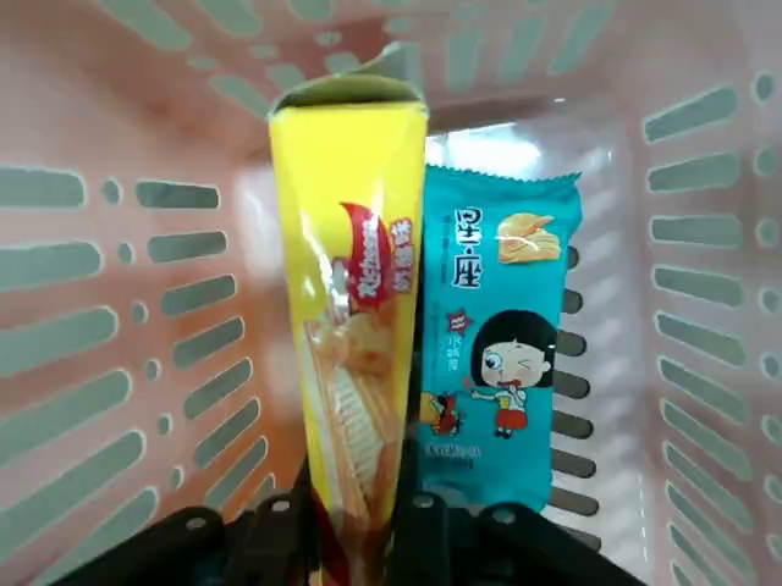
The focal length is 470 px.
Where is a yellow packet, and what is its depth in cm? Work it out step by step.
Position in the image: (348, 133)
Edge pixels: (344, 74), (386, 532)
Apparent size = √((386 - 344)² + (532 - 74)²) = 460 px
True size ≈ 10.3 cm
Depth = focal length · true size / apparent size = 470 · 10.3 / 460 = 10.5 cm
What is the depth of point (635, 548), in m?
0.202
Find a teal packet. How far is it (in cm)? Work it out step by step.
Position in the image: (497, 232)
Edge pixels: (424, 334), (555, 342)
Apparent size = √((555 - 424)² + (342 - 334)²) = 131 px
True size ≈ 4.4 cm
Depth = focal length · true size / apparent size = 470 · 4.4 / 131 = 15.8 cm
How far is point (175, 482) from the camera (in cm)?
13.9
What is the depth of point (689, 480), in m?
0.165
